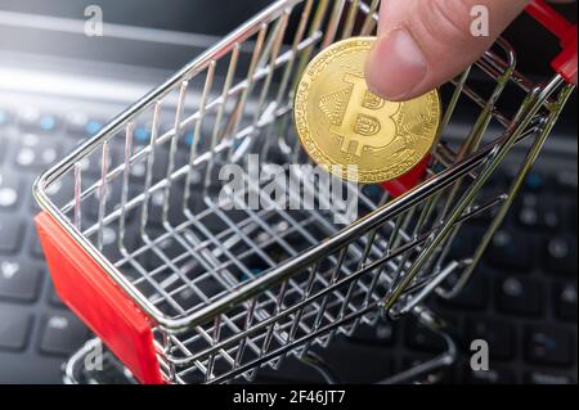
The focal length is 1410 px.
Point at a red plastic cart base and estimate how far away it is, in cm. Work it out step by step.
Location: (99, 301)
Endpoints: (36, 216), (161, 382)
Size in the image = sqrt((161 - 36)**2 + (382 - 216)**2) = 208 px
Physical size ~ 5.2 cm
Distance from the camera = focal length * physical size / size in the image = 1410 * 5.2 / 208 = 35.2 cm
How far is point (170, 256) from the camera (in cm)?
42.6
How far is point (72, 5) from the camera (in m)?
0.461
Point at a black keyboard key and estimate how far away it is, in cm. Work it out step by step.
Location: (489, 375)
Endpoints: (465, 377), (514, 375)
Size in the image = sqrt((514 - 465)**2 + (377 - 375)**2) = 49 px
Physical size ~ 1.5 cm
Distance from the camera = focal length * physical size / size in the image = 1410 * 1.5 / 49 = 43.2 cm
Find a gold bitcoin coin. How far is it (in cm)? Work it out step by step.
Location: (360, 118)
Endpoints: (304, 73), (417, 163)
Size in the image = sqrt((417 - 304)**2 + (163 - 73)**2) = 144 px
Physical size ~ 3.9 cm
Distance from the camera = focal length * physical size / size in the image = 1410 * 3.9 / 144 = 38.2 cm
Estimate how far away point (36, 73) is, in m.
0.472
